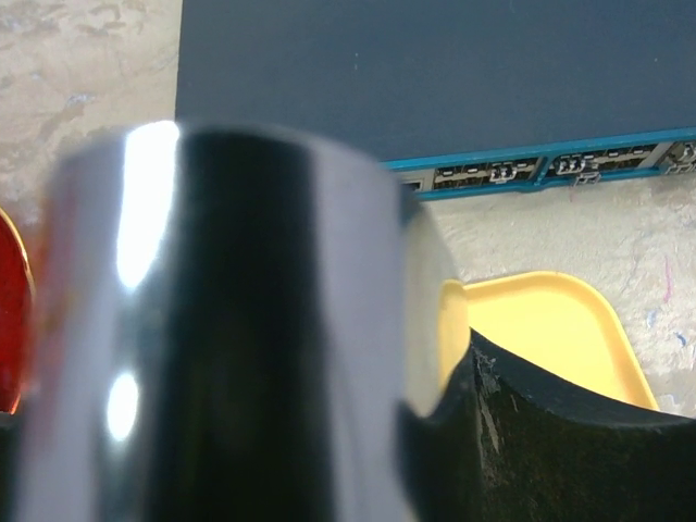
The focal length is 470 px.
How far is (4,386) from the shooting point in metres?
0.250

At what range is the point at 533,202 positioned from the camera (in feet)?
0.955

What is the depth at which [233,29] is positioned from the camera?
1.002 feet

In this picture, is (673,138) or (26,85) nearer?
(673,138)

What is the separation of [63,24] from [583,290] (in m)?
0.437

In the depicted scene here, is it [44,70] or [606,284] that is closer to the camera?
[606,284]

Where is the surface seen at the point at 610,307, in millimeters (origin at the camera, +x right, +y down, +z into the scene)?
(137, 24, 250)

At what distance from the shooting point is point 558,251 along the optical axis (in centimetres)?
27.7

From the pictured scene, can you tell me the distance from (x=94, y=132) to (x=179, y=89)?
92 millimetres

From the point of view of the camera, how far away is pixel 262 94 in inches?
11.09

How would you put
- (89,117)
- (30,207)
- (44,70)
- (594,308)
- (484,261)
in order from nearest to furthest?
(594,308)
(484,261)
(30,207)
(89,117)
(44,70)

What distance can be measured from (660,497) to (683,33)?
13.07 inches

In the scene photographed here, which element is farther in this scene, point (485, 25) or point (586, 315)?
point (485, 25)

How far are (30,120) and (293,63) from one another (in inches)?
8.12

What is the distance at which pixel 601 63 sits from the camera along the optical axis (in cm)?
27.9

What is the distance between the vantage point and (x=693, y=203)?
0.286m

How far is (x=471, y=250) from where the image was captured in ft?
0.916

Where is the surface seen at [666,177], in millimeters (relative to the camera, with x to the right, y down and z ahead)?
(195, -51, 294)

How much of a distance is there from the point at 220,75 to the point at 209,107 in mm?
25

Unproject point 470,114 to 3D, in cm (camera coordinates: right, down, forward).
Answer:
(6.9, -8.2, 26.8)

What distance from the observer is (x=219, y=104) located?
27.9 cm

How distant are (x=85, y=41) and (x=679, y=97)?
1.368ft

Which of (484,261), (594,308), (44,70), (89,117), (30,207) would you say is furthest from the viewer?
(44,70)
